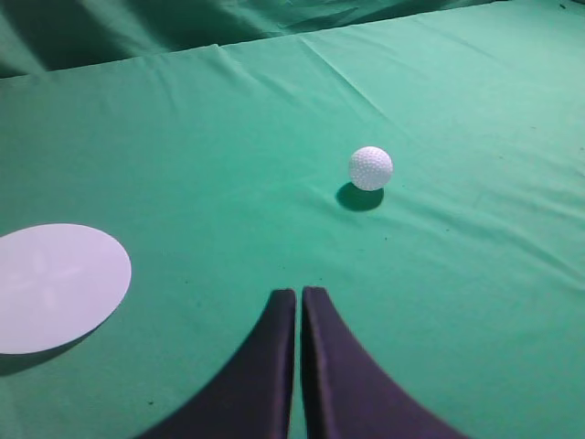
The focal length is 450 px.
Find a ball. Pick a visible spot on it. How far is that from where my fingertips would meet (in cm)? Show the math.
Where the fingertips would meet: at (301, 323), depth ≈ 12.0 cm
Ball: at (370, 162), depth ≈ 39.4 cm
Forward = object depth - fingertip depth = 39.4 - 12.0 = 27.4 cm
Right of the fingertips ≈ 6.6 cm
Down from the fingertips ≈ -6.9 cm
Distance = √(forward² + right² + down²) = √(27.4² + 6.6² + (-6.9)²) = 29.0 cm
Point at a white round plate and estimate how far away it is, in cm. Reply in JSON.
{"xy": [66, 273], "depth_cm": 33.9}
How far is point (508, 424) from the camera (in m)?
0.26
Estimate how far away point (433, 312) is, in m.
0.32
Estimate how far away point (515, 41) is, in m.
0.69
